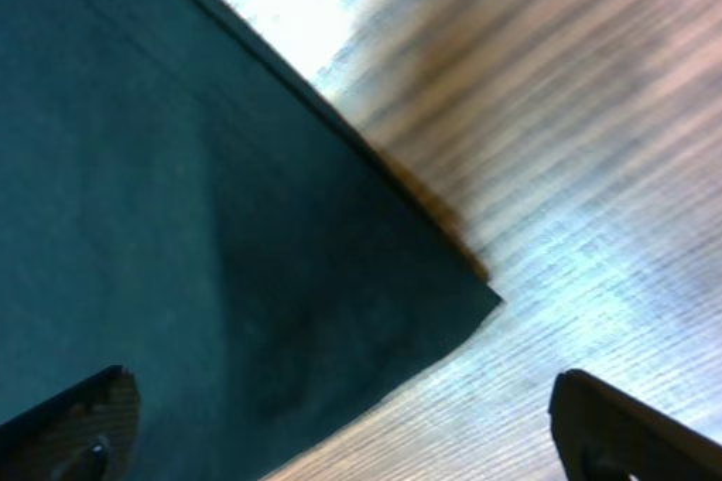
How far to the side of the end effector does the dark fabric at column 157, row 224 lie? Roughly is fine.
Left by 0.06 metres.
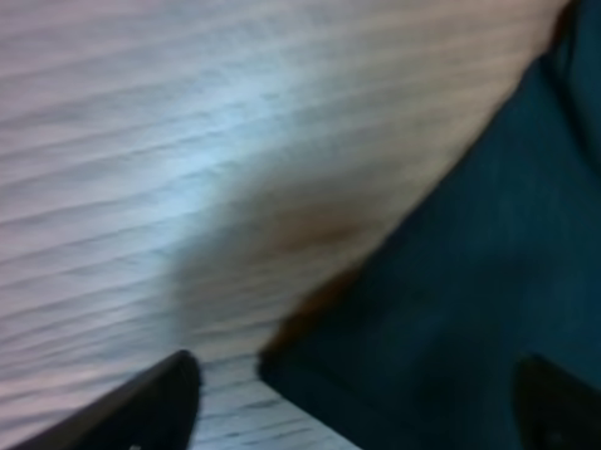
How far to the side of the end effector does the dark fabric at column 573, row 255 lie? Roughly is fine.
Right by 0.08 metres.
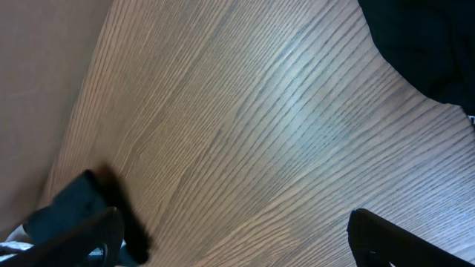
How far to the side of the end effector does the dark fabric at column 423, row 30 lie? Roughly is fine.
Right by 0.17 metres.
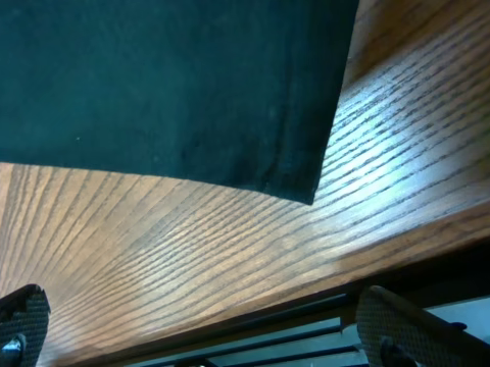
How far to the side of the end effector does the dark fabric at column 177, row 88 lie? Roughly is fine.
Left by 0.01 metres.
